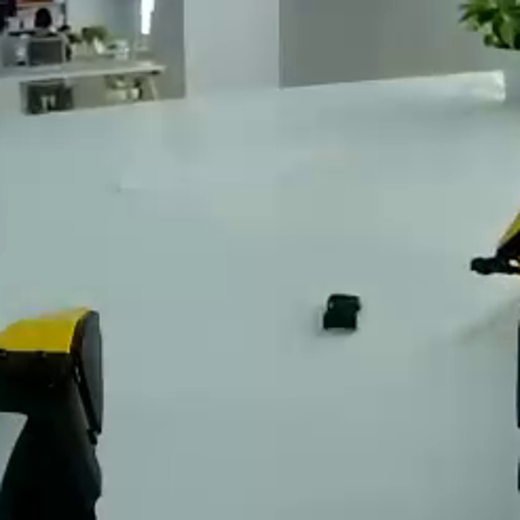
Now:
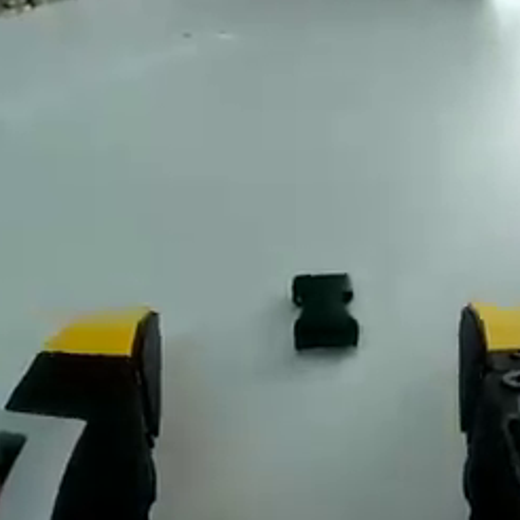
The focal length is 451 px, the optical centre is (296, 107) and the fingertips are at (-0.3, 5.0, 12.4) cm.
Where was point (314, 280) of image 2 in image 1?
[341, 298]
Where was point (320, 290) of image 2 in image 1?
[341, 306]
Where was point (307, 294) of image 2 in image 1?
[333, 308]
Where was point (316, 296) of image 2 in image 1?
[337, 310]
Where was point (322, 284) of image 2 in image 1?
[343, 301]
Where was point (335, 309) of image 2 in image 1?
[347, 320]
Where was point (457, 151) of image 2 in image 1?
[490, 231]
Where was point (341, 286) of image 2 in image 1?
[353, 304]
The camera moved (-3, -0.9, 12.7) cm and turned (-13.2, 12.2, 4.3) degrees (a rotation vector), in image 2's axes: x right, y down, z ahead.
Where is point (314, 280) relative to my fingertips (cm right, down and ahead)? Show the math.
Match in image 1: (341, 298)
Lens distortion: too large to triangulate
Estimated depth ≈ 14.7 cm
Right of the camera ≈ 0.6 cm
Down from the camera ≈ 5.9 cm
Offset = (right, down, depth) − fingertips = (0.6, 5.9, 14.7) − (-0.3, 5.0, 12.4) = (0.9, 0.9, 2.3) cm
Between the fingers? no
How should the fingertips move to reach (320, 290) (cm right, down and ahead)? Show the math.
Match in image 1: (341, 306)
Lens distortion: too large to triangulate
Estimated depth ≈ 14.2 cm
Right of the camera ≈ 0.8 cm
Down from the camera ≈ 6.1 cm
Offset = (right, down, depth) − fingertips = (0.8, 6.1, 14.2) − (-0.3, 5.0, 12.4) = (1.1, 1.1, 1.8) cm
Between the fingers? no
